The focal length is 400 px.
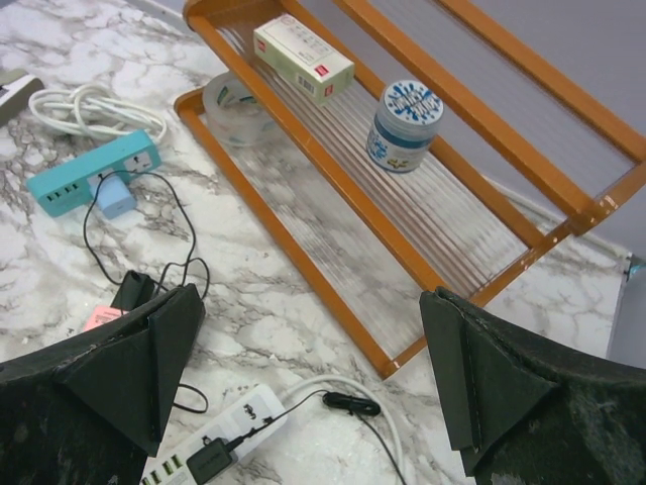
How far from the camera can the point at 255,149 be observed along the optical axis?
60.5 cm

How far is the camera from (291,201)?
22.52 inches

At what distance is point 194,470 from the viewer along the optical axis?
35.1 cm

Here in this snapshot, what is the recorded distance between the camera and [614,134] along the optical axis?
0.295 metres

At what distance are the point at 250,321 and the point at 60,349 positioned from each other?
40.5cm

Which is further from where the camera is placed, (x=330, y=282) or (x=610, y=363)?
(x=330, y=282)

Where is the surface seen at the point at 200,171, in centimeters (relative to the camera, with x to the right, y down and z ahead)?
(-18.4, -10.8, 57.7)

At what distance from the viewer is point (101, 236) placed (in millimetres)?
511

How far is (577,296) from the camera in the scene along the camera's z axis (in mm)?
565

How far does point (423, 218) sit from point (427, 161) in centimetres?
6.4

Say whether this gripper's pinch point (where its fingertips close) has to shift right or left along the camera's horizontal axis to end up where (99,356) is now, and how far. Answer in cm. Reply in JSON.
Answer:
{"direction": "left", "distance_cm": 4.3}

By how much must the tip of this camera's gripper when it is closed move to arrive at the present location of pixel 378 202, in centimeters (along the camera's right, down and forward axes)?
(6.0, -6.4, 26.6)

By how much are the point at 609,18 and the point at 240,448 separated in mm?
578

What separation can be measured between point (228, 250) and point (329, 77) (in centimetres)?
25.0

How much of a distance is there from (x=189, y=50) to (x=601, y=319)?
78.5 centimetres

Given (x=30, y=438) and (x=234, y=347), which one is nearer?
(x=30, y=438)

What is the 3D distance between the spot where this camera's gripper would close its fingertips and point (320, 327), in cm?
35.5

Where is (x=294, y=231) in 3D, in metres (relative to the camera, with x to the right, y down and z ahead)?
(-0.044, -0.019, 0.551)

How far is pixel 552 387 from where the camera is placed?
6.5cm

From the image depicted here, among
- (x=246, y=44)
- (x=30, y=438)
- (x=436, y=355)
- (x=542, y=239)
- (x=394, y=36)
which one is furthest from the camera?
(x=246, y=44)

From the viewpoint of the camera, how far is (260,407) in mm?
415

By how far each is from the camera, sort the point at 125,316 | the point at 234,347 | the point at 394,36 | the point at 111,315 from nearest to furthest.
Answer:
the point at 125,316
the point at 394,36
the point at 111,315
the point at 234,347

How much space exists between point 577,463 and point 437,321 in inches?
2.74

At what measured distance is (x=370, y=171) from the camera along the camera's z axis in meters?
0.431

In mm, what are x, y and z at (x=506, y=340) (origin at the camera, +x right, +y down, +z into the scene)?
(41, 22, 91)

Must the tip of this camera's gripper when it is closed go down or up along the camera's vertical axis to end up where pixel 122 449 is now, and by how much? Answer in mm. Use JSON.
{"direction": "down", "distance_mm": 30}
